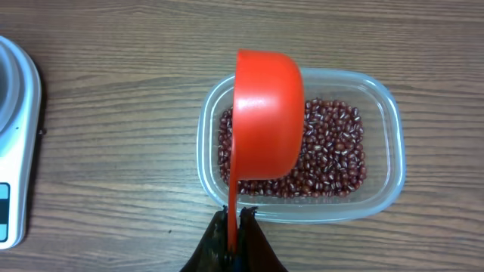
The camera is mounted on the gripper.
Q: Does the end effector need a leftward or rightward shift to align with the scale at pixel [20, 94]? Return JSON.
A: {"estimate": "left"}
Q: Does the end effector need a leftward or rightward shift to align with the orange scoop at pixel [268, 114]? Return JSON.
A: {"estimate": "right"}
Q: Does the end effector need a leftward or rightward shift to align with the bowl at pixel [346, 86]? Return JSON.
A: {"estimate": "right"}
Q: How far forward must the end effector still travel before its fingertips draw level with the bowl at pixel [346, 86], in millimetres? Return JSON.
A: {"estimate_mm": 133}
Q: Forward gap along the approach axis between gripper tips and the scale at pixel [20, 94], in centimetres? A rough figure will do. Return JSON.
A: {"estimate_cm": 16}
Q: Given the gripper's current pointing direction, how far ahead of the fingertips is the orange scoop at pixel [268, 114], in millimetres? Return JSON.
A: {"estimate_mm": 17}
